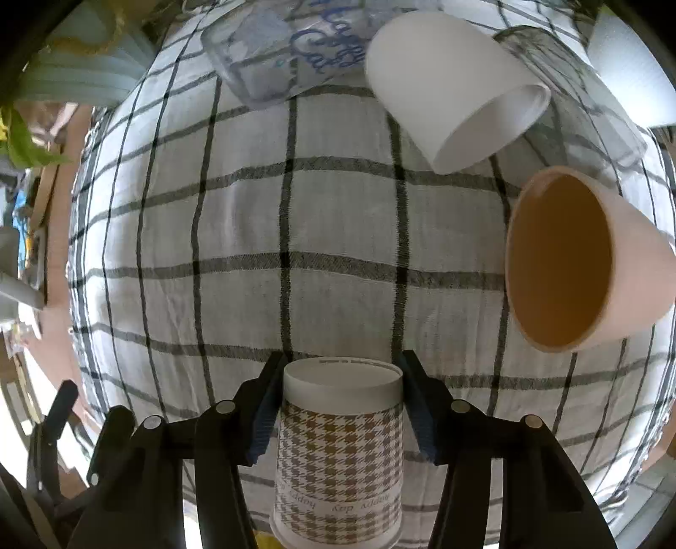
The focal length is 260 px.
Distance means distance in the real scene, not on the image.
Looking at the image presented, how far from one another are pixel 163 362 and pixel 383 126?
0.213 meters

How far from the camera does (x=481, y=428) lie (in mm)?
63

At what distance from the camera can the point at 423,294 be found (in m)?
0.123

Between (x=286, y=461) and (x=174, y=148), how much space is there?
207 millimetres

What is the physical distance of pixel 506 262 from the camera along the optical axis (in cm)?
11.2

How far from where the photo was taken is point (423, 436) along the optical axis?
75mm

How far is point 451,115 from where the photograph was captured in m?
0.065

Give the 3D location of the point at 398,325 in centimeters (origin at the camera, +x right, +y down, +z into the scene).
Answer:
(2.8, 1.8, 12.6)

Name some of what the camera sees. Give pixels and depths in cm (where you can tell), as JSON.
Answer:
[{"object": "clear printed glass", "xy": [279, 55]}, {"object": "houndstooth paper cup", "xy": [338, 447], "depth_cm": 8.0}, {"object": "pink cup", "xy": [583, 262]}, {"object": "white paper cup", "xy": [452, 88], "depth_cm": 6.0}, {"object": "checked cloth", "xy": [253, 236], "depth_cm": 13.4}]

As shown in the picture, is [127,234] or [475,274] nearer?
[475,274]

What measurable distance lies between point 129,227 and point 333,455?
211 mm

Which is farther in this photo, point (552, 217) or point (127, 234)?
point (127, 234)

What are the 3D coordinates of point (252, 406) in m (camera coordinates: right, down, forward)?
(-0.030, 0.039, 0.077)

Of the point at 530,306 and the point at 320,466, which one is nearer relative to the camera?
the point at 320,466

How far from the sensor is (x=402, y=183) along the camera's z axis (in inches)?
4.72

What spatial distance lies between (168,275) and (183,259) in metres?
0.018

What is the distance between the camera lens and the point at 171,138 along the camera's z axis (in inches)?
5.56

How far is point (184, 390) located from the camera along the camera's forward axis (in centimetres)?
15.3
